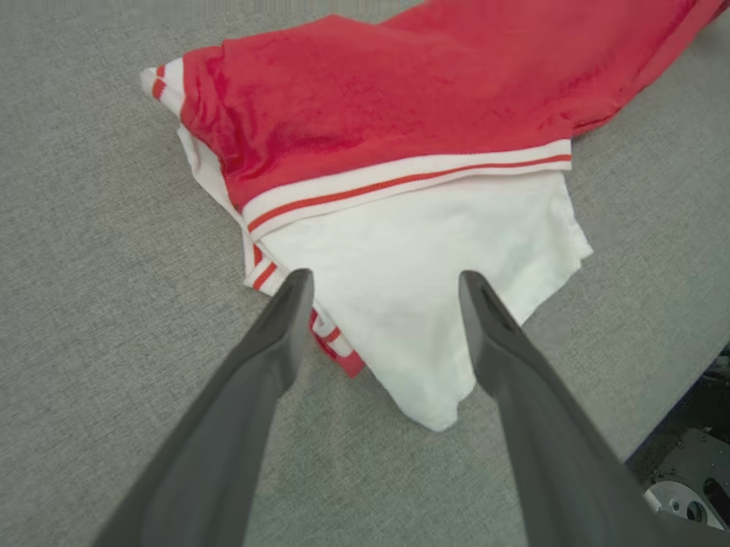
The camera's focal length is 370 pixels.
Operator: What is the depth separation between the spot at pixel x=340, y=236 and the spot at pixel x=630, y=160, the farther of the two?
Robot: Approx. 5.9 centimetres.
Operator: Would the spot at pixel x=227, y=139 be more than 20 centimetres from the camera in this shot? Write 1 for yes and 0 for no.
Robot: 0
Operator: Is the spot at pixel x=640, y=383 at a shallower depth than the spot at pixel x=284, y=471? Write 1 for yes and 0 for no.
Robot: 0
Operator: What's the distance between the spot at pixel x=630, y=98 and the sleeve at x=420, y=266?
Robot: Approx. 17.9 centimetres.
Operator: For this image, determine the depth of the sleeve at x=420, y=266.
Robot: Approx. 17.3 centimetres.
